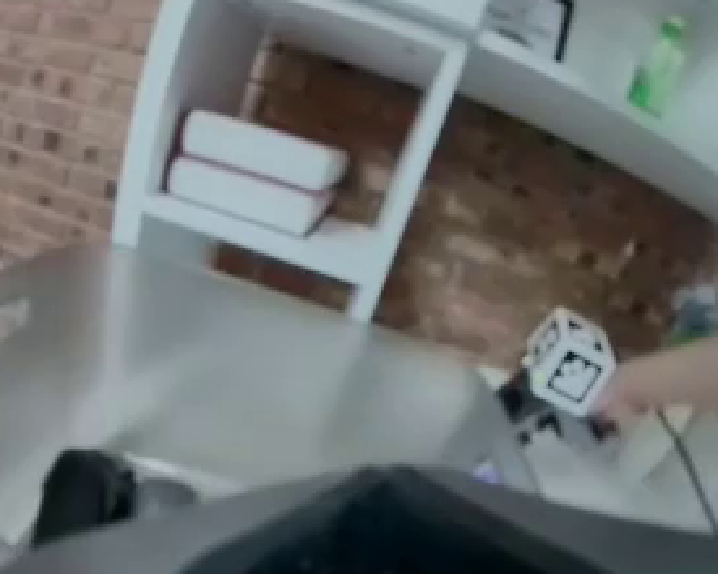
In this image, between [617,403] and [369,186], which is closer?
[617,403]

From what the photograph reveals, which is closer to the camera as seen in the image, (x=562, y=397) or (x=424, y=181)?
(x=562, y=397)

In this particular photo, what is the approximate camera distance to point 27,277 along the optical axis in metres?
0.242

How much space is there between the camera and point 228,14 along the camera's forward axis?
0.393 m

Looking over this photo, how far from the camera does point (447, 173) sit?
25.67 inches

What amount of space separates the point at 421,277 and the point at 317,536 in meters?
0.660

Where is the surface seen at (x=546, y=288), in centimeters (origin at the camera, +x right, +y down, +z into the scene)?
(36.4, 0.4, 71.3)

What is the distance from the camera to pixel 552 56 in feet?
1.578

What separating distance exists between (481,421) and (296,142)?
1.053 feet

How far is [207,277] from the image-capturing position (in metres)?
0.326

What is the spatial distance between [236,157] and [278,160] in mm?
47

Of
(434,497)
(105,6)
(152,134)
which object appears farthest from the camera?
(105,6)

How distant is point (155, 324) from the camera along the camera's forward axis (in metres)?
0.342

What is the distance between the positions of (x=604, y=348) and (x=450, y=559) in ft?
1.292

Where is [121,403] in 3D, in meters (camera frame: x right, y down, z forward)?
(-0.248, 0.122, 0.372)

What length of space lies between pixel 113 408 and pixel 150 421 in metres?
0.043

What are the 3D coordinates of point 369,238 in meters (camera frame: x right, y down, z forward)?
(0.014, -0.064, 0.515)

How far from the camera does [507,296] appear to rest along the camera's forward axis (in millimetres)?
722

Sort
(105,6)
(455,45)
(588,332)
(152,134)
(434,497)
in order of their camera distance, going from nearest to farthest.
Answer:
1. (434,497)
2. (455,45)
3. (152,134)
4. (588,332)
5. (105,6)

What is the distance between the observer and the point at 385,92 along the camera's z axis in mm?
613

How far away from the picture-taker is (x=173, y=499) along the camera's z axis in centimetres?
33.6

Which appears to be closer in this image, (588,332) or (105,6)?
(588,332)

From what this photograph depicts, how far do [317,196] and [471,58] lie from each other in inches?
8.82
